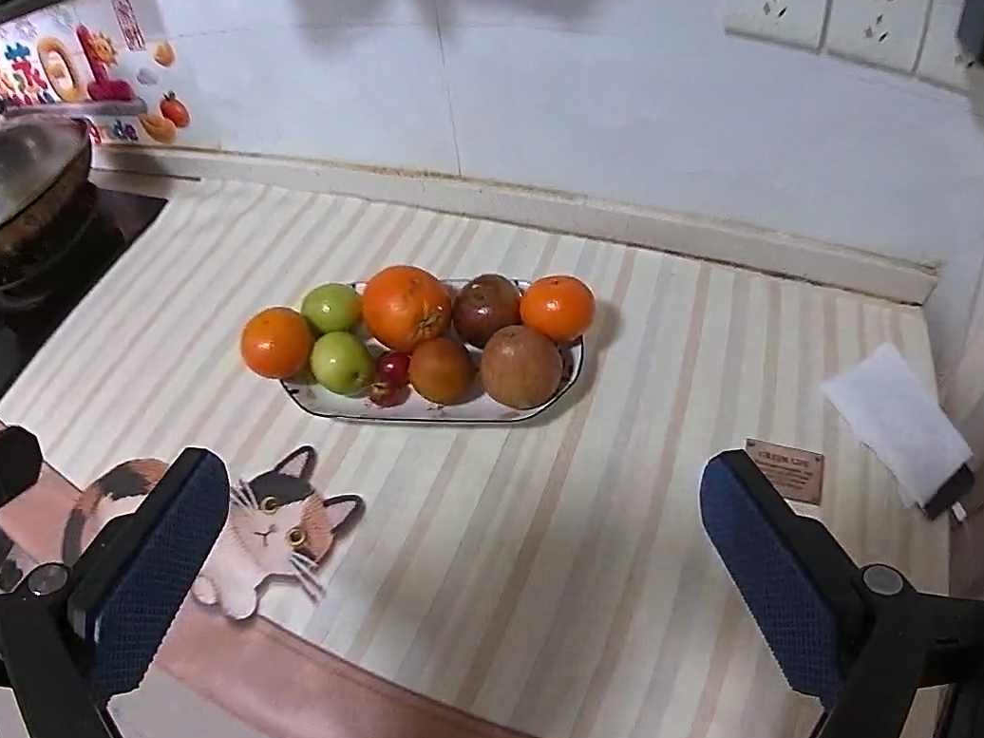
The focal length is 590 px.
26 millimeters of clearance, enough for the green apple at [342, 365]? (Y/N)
N
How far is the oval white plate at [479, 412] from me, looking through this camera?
491 millimeters
